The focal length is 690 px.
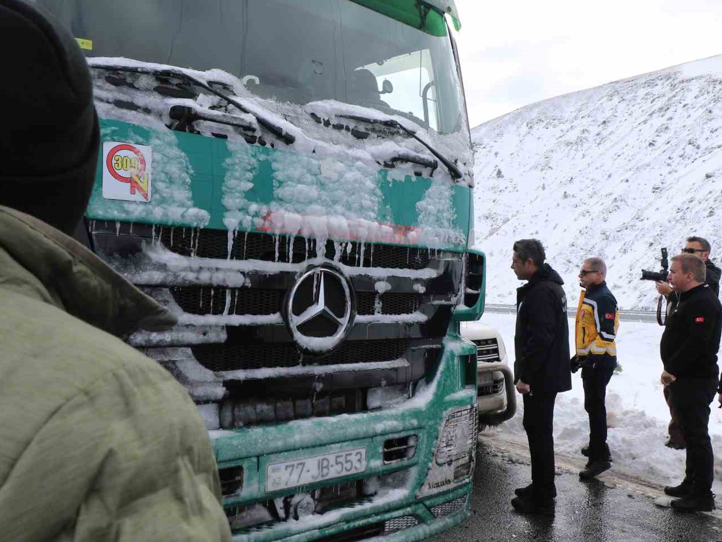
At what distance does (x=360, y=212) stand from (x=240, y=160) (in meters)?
0.63

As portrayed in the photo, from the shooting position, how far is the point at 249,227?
2.79m

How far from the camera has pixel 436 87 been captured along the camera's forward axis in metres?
3.95

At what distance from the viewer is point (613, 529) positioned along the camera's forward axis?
14.2 ft

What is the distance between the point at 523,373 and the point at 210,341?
2682mm

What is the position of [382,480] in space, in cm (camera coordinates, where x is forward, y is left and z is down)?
(322, -10, 97)

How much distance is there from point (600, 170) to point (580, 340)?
37.0 meters

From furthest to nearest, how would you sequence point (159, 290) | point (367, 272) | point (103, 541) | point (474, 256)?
1. point (474, 256)
2. point (367, 272)
3. point (159, 290)
4. point (103, 541)

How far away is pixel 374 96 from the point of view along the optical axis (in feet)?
11.6

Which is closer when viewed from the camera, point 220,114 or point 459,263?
point 220,114

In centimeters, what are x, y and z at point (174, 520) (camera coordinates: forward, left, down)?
(70, 19, 25)

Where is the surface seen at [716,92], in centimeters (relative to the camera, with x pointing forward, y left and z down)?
(4158, -2156, -1085)

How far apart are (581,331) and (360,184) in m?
3.64

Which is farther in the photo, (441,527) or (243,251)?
(441,527)

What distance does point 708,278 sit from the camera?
5660mm

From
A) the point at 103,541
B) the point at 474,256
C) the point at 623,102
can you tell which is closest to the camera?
the point at 103,541

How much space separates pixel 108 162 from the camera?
8.13 ft

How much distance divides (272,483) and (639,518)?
9.52 ft

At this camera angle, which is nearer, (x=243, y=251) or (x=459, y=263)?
(x=243, y=251)

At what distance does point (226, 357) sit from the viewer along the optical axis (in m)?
2.81

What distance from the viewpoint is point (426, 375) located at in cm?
351

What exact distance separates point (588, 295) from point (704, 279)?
1.35 metres

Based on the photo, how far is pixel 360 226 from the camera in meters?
3.13
